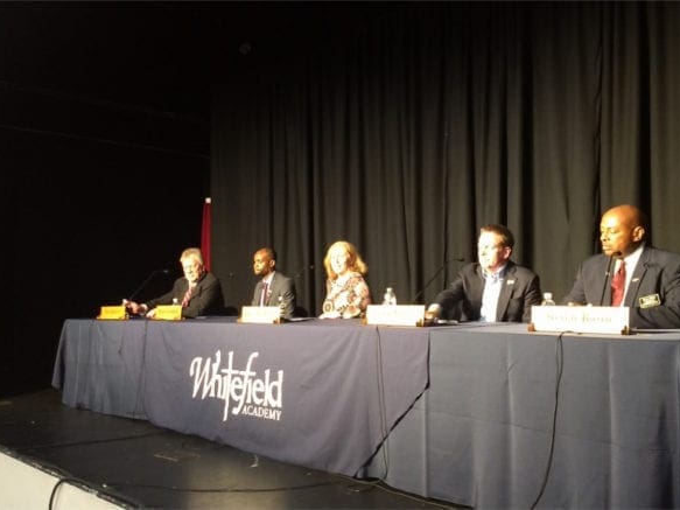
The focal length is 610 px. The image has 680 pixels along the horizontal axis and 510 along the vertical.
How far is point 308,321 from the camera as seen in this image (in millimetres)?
2706

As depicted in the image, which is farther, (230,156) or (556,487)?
(230,156)

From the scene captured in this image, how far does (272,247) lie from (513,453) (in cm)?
437

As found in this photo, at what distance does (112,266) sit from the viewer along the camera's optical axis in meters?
6.89

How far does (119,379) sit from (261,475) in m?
1.51

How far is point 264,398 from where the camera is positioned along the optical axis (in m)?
2.44

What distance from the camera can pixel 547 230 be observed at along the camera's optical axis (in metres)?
3.71

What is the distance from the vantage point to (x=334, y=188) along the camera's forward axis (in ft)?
17.2

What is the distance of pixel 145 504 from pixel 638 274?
6.66 ft

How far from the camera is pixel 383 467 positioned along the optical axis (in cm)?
205

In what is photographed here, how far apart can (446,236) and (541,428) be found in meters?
2.74

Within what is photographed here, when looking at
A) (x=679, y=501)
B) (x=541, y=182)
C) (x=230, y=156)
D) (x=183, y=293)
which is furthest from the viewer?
(x=230, y=156)

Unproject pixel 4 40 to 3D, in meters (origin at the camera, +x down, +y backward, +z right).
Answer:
(-1.81, -5.19, -2.83)

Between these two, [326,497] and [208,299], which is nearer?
[326,497]

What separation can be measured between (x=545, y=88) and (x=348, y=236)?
2.02 m

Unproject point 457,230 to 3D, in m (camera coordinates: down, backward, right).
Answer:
(-0.17, -4.21, 0.82)

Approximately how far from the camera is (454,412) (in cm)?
184

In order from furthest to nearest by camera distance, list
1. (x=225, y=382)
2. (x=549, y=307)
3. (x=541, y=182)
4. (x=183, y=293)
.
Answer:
(x=183, y=293)
(x=541, y=182)
(x=225, y=382)
(x=549, y=307)

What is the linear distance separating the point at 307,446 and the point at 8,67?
5039mm

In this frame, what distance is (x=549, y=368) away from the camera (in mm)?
1616

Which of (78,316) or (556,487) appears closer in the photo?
(556,487)

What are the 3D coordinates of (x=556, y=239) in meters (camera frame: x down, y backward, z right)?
(-0.09, -3.64, 1.32)

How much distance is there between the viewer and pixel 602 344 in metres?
1.52
